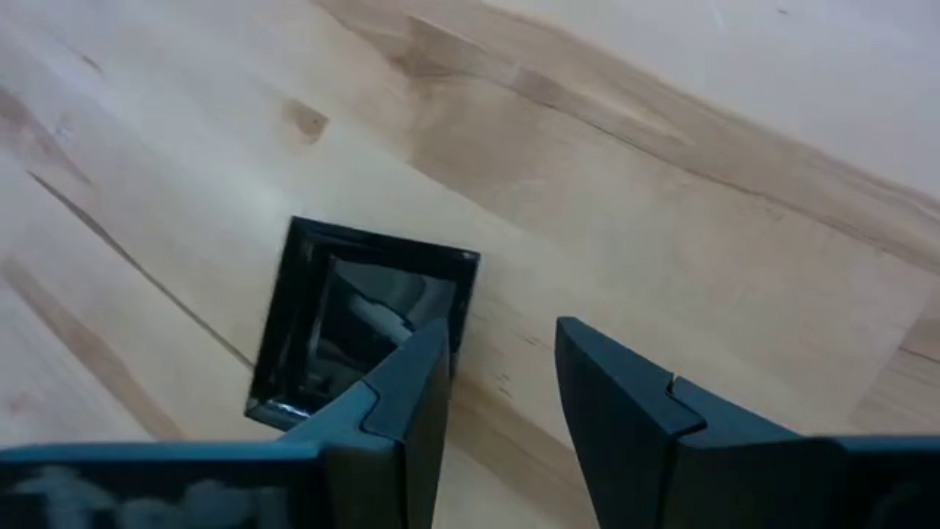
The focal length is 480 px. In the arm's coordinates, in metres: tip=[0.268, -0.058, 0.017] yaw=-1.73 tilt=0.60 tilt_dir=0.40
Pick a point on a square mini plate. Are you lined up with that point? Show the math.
Square mini plate: at (367, 284)
Going straight down, the gripper lands at: (538, 340)
Offset right in the picture ≈ -0.052 m
Offset up in the picture ≈ 0.017 m
Picture right, in the arm's axes = (cos(yaw), sin(yaw)) = (cos(-1.73), sin(-1.73)) = (-0.159, -0.987)
Picture up, in the arm's axes = (-sin(yaw), cos(yaw)) = (0.987, -0.159)
Move = offset right × picture right + offset up × picture up = -0.052 × (-0.159, -0.987) + 0.017 × (0.987, -0.159) = (0.025, 0.049) m
Target = tip + move = (0.268, -0.058) + (0.025, 0.049) = (0.293, -0.009) m
Distance to move = √(0.025² + 0.049²) = 0.055 m
Lined up (within 0.02 m)? 0.055 ≥ 0.02, so no
